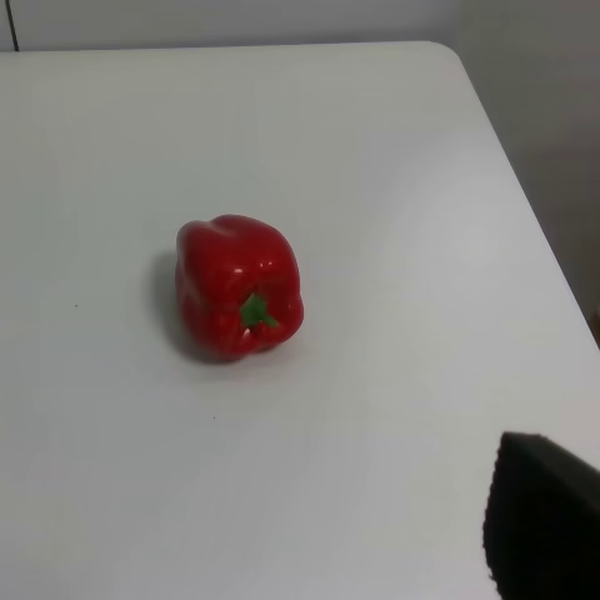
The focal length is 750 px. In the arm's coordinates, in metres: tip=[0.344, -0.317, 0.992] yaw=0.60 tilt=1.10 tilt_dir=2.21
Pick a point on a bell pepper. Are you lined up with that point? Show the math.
Bell pepper: pixel (238, 278)
Spot straight below the gripper: below the picture
Error right in the picture ≈ 0.003 m
Error up in the picture ≈ 0.228 m
Picture right, in the arm's axes = (cos(yaw), sin(yaw)) = (cos(0.60), sin(0.60)) = (0.825, 0.565)
Picture up, in the arm's axes = (-sin(yaw), cos(yaw)) = (-0.565, 0.825)
Move = error right × picture right + error up × picture up = 0.003 × (0.825, 0.565) + 0.228 × (-0.565, 0.825) = (-0.126, 0.190) m
New position = tip + move = (0.344, -0.317) + (-0.126, 0.190) = (0.218, -0.127) m
Distance to move = √((-0.126)² + 0.190²) = 0.228 m
Lined up (within 0.02 m)? 0.228 ≥ 0.02, so no
